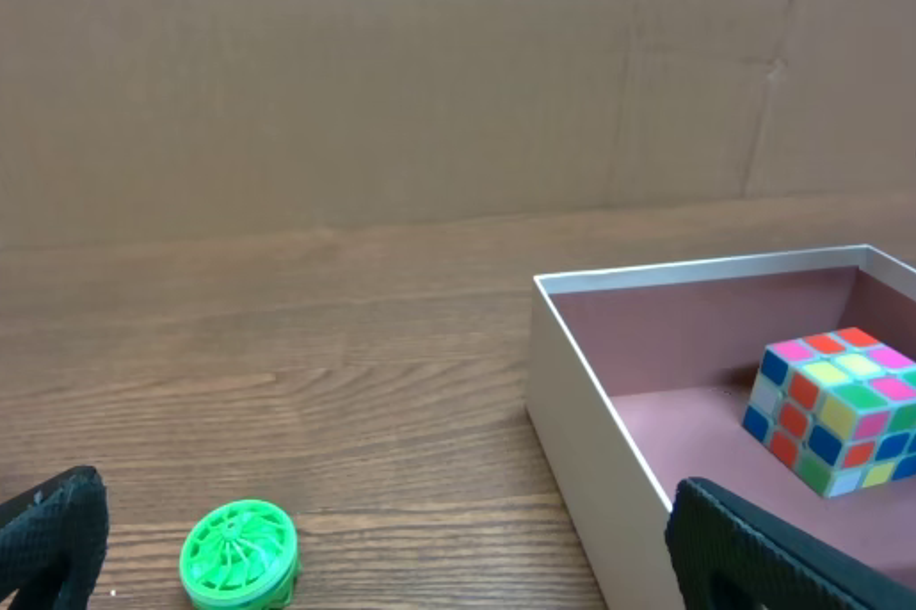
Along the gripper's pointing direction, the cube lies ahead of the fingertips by 13.8 cm.
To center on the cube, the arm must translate right.
